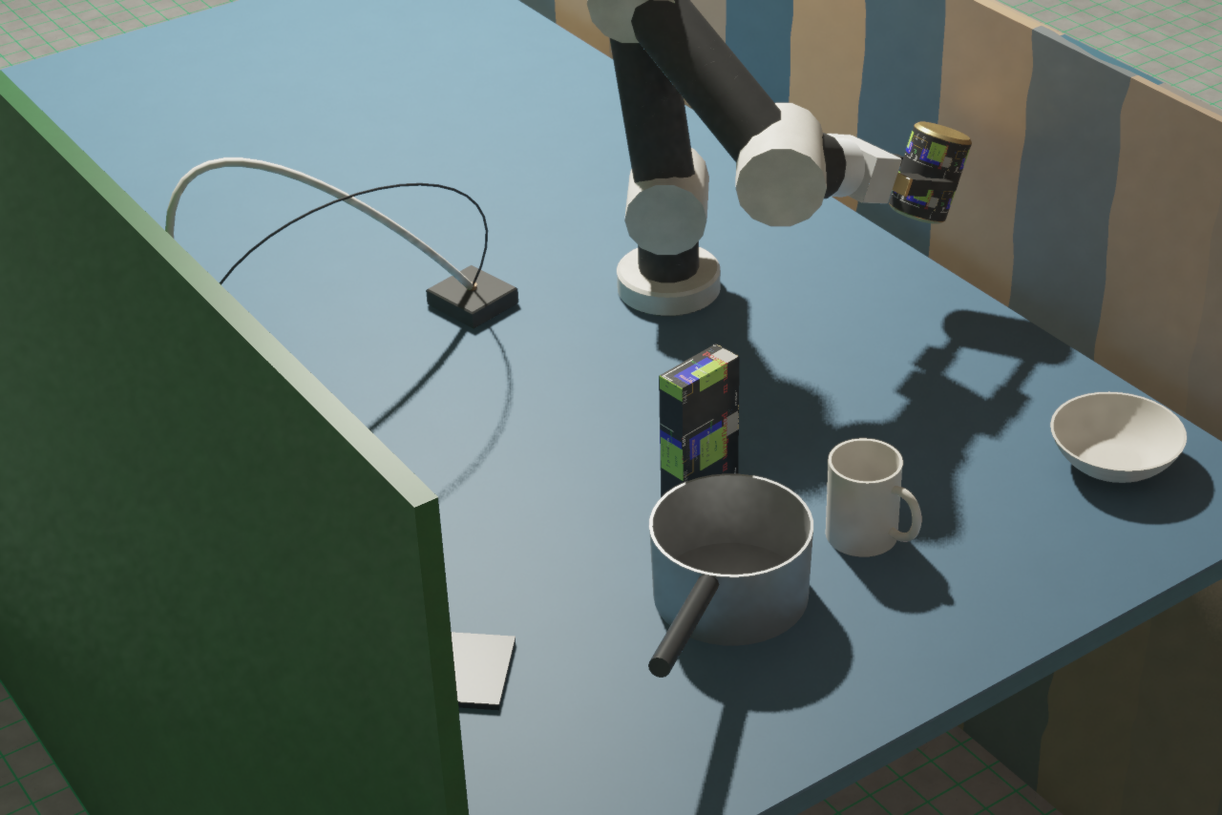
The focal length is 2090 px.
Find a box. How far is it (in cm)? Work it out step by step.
Position in the image: (699, 418)
Opposite edges: (699, 353), (699, 476)
Apparent size = 476 - 353 = 123 px
Actual size ~ 14.1 cm
Depth = focal length * actual size / apparent size = 2090 * 14.1 / 123 = 239.6 cm
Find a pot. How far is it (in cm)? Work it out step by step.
Position in the image: (727, 543)
Opposite edges: (652, 575), (809, 576)
Apparent size = sqrt((809 - 652)**2 + (576 - 575)**2) = 157 px
Actual size ~ 16.2 cm
Depth = focal length * actual size / apparent size = 2090 * 16.2 / 157 = 215.7 cm
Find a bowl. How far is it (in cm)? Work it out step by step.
Position in the image: (1118, 436)
Opposite edges: (1054, 437), (1186, 437)
Apparent size = 1186 - 1054 = 132 px
Actual size ~ 14.6 cm
Depth = focal length * actual size / apparent size = 2090 * 14.6 / 132 = 231.2 cm
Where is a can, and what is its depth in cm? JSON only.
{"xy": [932, 161], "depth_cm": 254.9}
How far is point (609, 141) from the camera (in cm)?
303.9
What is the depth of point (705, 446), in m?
2.284
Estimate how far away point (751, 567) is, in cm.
224.7
